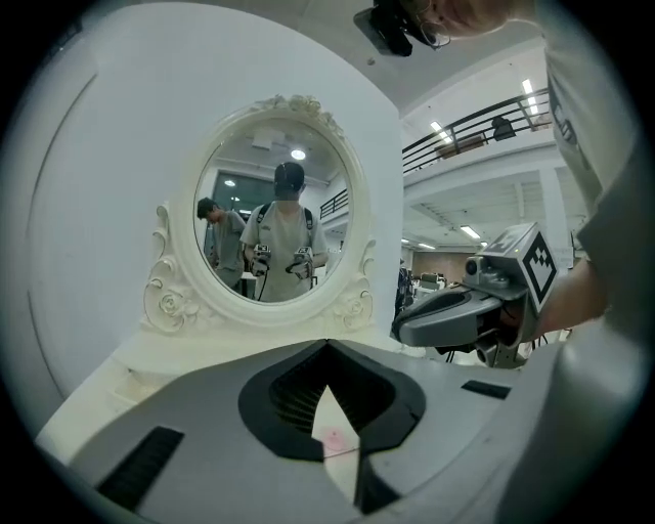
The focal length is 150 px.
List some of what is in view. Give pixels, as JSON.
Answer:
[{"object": "oval mirror", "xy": [274, 221]}]

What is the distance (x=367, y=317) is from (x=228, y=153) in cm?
67.0

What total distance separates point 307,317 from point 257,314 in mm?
132

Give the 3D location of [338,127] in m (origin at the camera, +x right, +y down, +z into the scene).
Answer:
(0.033, -0.436, 0.414)

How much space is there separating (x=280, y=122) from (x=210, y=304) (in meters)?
0.556

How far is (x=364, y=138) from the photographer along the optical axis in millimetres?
492

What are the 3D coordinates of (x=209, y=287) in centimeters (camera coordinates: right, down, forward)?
(-27.4, 6.1, 30.5)

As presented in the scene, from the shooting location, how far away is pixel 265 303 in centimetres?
39.8

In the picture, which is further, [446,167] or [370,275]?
[446,167]

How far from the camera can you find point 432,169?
2232 millimetres

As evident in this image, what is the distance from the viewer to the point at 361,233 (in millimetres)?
483

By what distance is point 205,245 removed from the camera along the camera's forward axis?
1.100 ft

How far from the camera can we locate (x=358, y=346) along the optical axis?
0.313ft

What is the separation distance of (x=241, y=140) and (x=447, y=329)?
1.932ft

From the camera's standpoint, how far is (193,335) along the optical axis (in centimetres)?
29.2

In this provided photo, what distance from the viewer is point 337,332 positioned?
1.522 feet

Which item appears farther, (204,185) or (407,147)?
(407,147)

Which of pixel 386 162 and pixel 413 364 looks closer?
pixel 413 364
